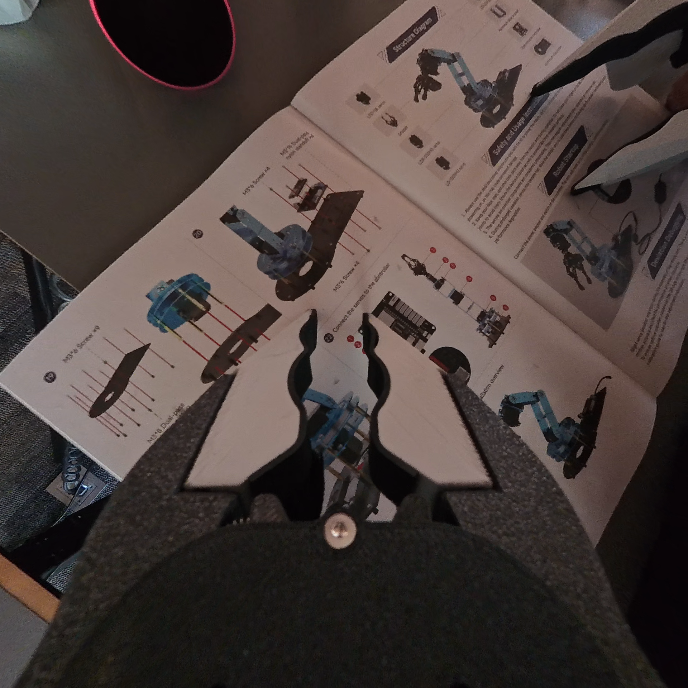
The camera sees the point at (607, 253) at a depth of 191 mm.
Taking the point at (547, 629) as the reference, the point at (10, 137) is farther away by 107 mm.
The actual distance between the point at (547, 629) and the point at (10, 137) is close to 270 mm.
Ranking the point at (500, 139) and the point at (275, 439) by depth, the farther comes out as the point at (500, 139).
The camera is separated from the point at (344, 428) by 147 mm.
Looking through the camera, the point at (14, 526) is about 941 mm away.
